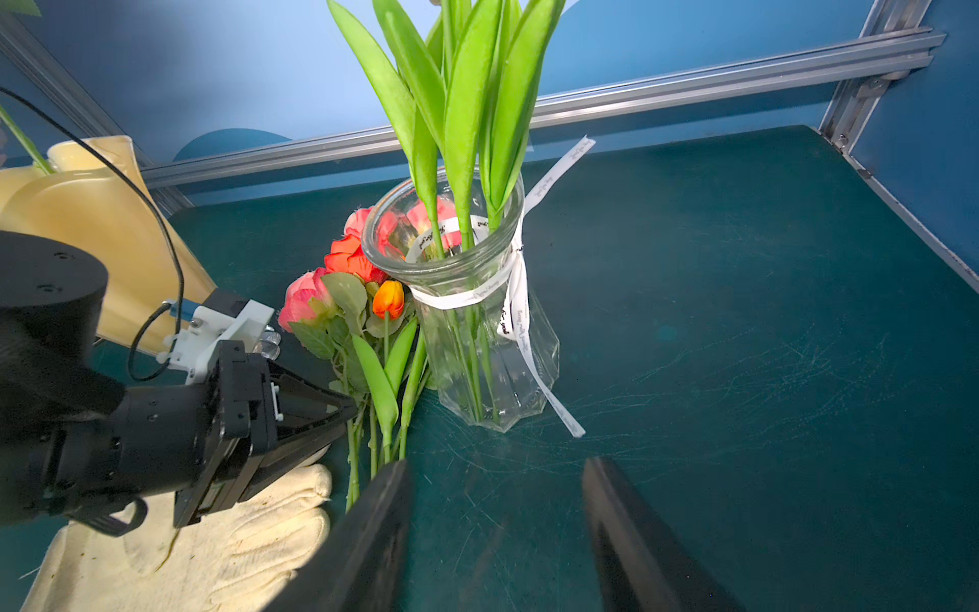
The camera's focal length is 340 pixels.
Query: how far ahead along the gripper direction is the white ribbon near (460, 297)
[mm] Just the number.
Result: 113
Query: Tell me which way, left or right, the TCP should go for the white ribbon near (460, 297).
Result: left
